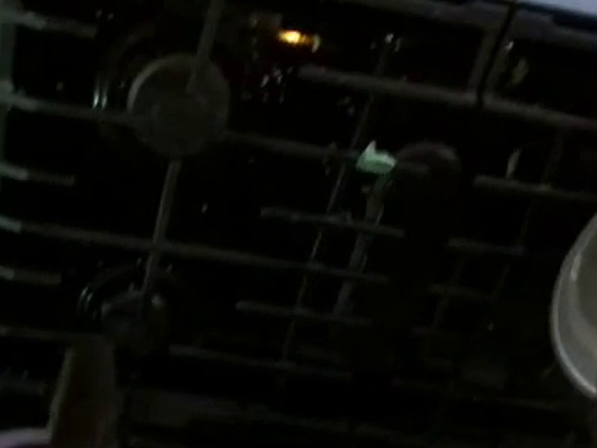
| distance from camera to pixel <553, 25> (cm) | 72.0 |
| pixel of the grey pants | Not in this picture. |
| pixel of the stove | <383, 235> |
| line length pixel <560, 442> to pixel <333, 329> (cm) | 29.9 |
